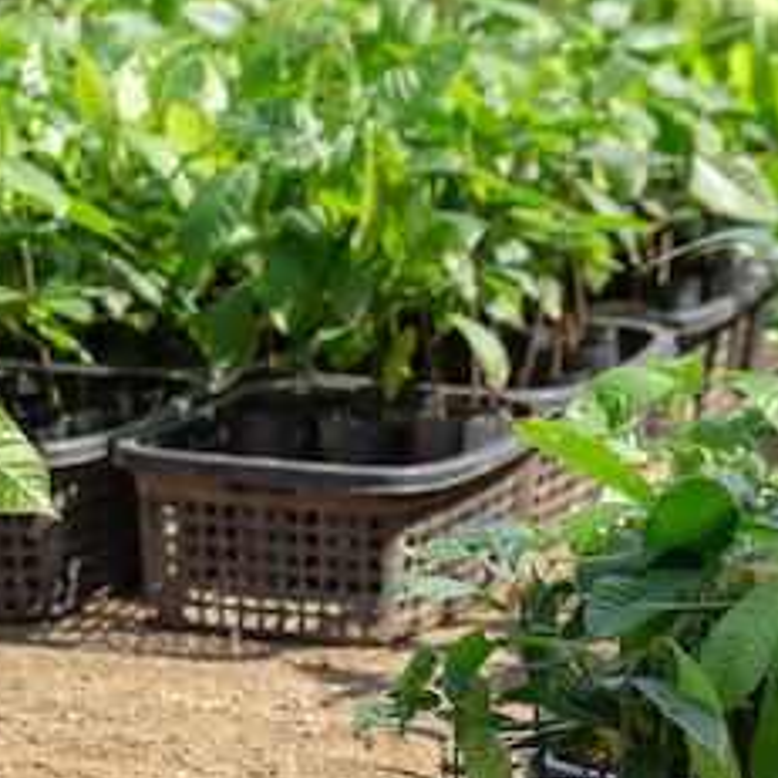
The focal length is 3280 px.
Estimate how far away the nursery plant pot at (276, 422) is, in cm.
535.5
